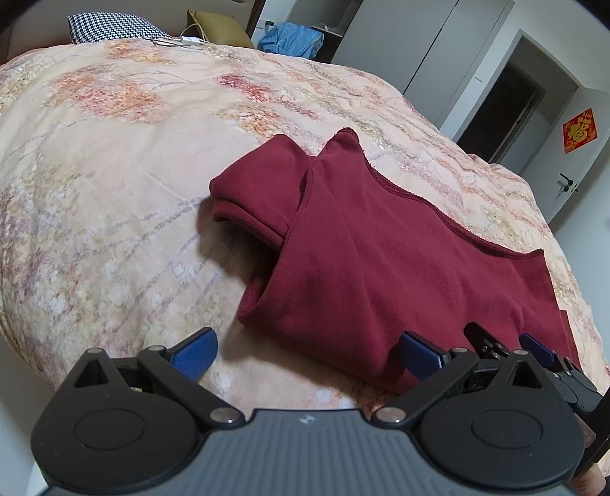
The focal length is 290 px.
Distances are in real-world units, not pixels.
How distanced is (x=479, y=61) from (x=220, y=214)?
3.055 meters

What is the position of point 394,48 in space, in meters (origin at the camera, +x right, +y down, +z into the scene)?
(0.814, -2.116, 2.088)

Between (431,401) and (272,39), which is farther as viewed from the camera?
(272,39)

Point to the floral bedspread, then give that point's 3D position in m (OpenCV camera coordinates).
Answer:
[114,172], at (-0.153, -0.072, 0.174)

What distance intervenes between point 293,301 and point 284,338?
20mm

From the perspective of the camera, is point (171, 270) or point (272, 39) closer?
point (171, 270)

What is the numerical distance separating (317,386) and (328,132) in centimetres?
39.7

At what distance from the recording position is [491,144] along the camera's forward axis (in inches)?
132.59

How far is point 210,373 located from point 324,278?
3.05 inches

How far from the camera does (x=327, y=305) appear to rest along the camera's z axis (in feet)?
0.471

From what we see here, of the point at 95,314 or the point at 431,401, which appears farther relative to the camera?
the point at 95,314

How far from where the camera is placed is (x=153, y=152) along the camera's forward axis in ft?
0.665

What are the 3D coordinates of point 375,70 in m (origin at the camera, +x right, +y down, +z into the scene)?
(0.637, -1.930, 2.287)

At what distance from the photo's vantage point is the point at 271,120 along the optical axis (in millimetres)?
338

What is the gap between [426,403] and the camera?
64 millimetres

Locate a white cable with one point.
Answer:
[183,40]

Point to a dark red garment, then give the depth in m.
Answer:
(381,260), 0.179 m

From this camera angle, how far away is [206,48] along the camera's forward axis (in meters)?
0.609

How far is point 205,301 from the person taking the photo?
0.151 meters

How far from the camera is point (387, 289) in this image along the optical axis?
0.167 m
